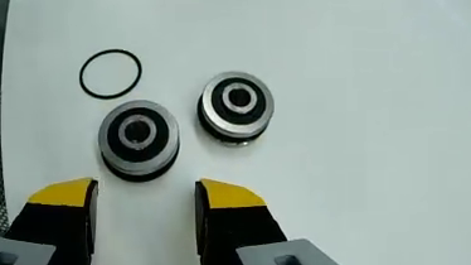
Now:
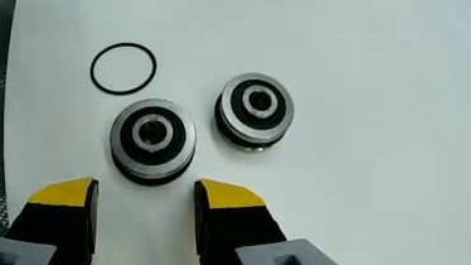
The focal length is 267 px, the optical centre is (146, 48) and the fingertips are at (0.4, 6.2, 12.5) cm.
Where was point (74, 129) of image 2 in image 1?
[66, 132]
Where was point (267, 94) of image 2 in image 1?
[246, 90]
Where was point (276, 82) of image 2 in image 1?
[255, 79]
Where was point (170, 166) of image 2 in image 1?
[155, 162]
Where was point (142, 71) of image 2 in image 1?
[128, 75]
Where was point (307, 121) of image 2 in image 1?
[290, 115]
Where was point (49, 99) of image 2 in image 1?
[42, 105]
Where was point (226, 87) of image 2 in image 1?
[206, 86]
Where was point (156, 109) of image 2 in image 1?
[141, 109]
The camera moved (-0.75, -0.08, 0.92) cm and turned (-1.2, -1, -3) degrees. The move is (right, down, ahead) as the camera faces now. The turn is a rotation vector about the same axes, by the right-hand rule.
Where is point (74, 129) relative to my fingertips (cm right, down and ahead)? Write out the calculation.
Match in image 1: (66, 132)
Lens distortion: small
Corrected for the turn = (66, 132) rotated by (1.2, 1, 3) degrees = (67, 121)
Shift in y = 121 − 129 = -8 px, too small to triangulate
Depth by eye ≈ 14.6 cm
Right of the camera ≈ -4.2 cm
Down from the camera ≈ 4.7 cm
From the fingertips = (right, down, depth) − fingertips = (-4.2, 4.7, 14.6) − (0.4, 6.2, 12.5) = (-4.6, -1.5, 2.1) cm
Would the fingertips close on that exact spot? no
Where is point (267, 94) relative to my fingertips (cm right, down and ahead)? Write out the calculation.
Match in image 1: (246, 90)
Lens distortion: too large to triangulate
Depth by eye ≈ 13.1 cm
Right of the camera ≈ 6.5 cm
Down from the camera ≈ 2.4 cm
From the fingertips = (right, down, depth) − fingertips = (6.5, 2.4, 13.1) − (0.4, 6.2, 12.5) = (6.1, -3.8, 0.6) cm
Would the fingertips close on that exact spot? no
